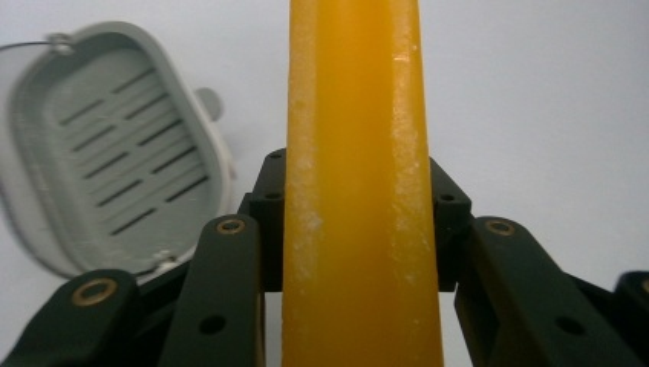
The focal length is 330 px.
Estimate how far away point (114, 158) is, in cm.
16.5
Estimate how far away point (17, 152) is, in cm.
15.6
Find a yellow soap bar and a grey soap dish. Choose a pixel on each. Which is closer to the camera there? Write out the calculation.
Yellow soap bar: at (362, 311), depth ≈ 6.8 cm
Grey soap dish: at (115, 164), depth ≈ 16.4 cm
Depths: 6.8 < 16.4
Closer: yellow soap bar
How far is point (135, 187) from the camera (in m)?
0.162
